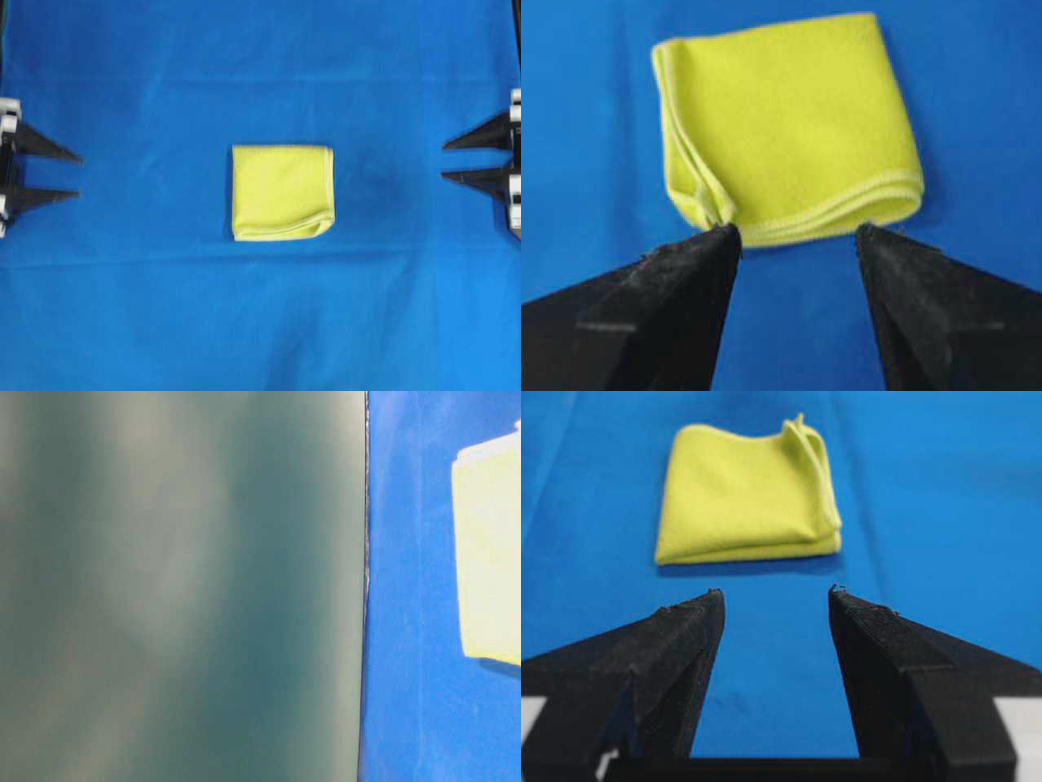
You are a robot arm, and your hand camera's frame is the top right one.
The direct distance between the towel near (x=786, y=125) and the spot at pixel (x=718, y=389) works out to 15.3 cm.
The camera's distance to the towel near (x=786, y=125) comes out to 39.9 cm.
The spot at pixel (x=819, y=47) lies at a distance from the spot at pixel (x=1007, y=194) of about 14.6 cm.
From the lens, the spot at pixel (x=819, y=47) is about 42.9 cm away.
From where the picture was taken, the spot at pixel (x=695, y=173) is about 37.6 cm away.
The distance from the spot at pixel (x=695, y=173) to the spot at pixel (x=690, y=148) is 1.7 cm.
